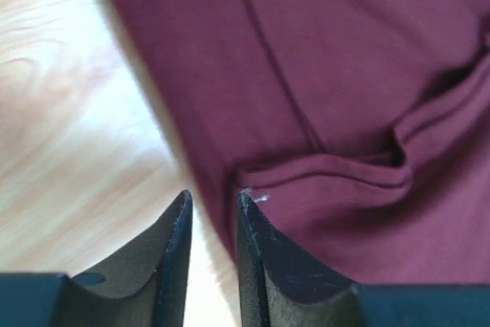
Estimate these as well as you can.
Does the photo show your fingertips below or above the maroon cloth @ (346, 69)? Below.
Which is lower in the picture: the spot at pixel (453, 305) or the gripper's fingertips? The spot at pixel (453, 305).
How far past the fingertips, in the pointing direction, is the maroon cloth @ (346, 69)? 6.8 cm.
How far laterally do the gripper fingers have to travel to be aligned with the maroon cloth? Right by 6.0 cm.
